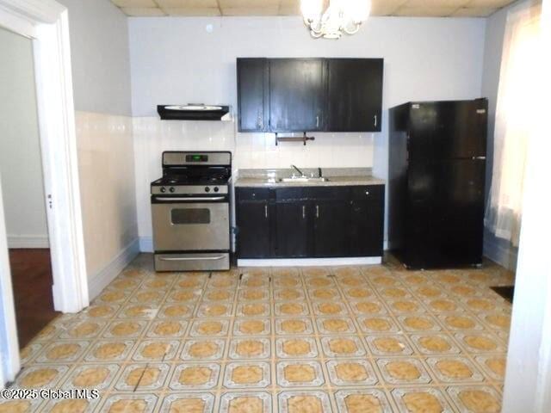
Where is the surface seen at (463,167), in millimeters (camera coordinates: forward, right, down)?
(3947, 1850, -385)

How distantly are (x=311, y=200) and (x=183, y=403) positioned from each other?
246cm

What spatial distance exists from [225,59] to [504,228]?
3376 millimetres

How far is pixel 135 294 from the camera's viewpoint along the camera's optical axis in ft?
11.5

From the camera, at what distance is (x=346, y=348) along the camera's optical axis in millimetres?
2602

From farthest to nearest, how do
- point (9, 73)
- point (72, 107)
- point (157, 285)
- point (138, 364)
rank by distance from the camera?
point (9, 73) > point (157, 285) > point (72, 107) > point (138, 364)

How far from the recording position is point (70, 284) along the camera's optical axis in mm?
3115

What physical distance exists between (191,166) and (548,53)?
12.7 feet

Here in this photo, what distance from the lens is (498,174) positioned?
394cm

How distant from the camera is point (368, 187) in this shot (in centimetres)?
413

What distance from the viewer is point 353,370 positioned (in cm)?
235

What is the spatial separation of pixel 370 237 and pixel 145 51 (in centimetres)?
319

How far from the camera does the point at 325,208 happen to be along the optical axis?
413cm

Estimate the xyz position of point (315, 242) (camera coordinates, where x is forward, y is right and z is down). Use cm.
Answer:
(418, 42, 37)

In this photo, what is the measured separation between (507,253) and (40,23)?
4.57m

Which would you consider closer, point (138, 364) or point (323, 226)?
point (138, 364)

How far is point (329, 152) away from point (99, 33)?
261 centimetres

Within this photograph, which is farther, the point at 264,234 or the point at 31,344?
the point at 264,234

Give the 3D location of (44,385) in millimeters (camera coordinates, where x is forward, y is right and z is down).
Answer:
(2236, -1288, 995)

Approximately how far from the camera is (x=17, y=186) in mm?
4844

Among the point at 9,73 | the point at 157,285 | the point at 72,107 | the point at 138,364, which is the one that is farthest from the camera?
the point at 9,73

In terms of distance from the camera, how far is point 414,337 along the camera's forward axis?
8.95 feet

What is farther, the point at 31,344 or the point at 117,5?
the point at 117,5
